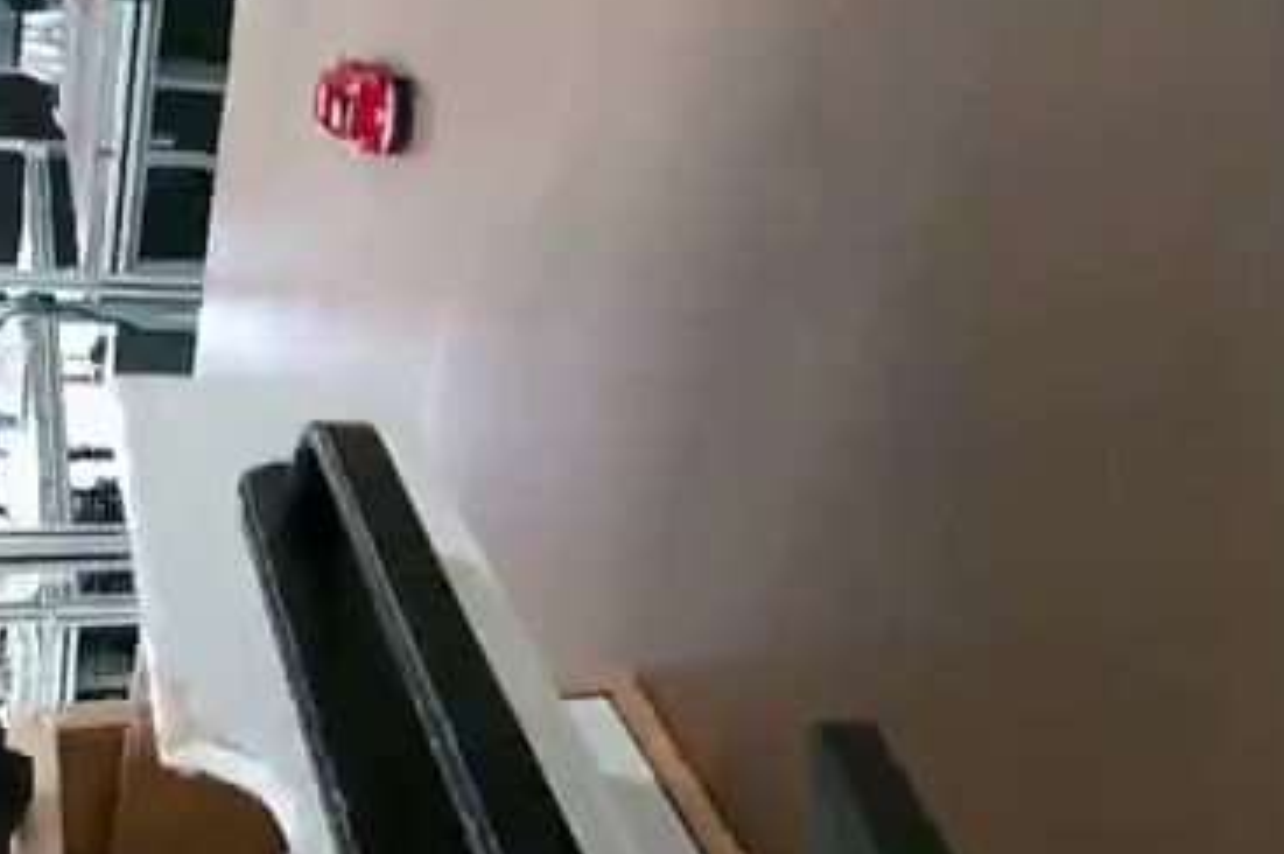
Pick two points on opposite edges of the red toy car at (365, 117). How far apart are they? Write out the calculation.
True size ≈ 5.4 cm
Edge pixels: (365, 61), (365, 152)
Apparent size = 152 − 61 = 91 px
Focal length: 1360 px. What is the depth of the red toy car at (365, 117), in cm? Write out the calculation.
Depth = focal length × true size / apparent size = 1360 × 5.4 / 91 = 80.7 cm
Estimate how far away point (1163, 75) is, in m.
0.275
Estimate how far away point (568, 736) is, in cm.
23.7
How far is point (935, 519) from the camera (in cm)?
33.4
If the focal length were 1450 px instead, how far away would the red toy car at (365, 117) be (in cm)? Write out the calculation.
Depth = focal length × true size / apparent size = 1450 × 5.4 / 91 = 86.0 cm
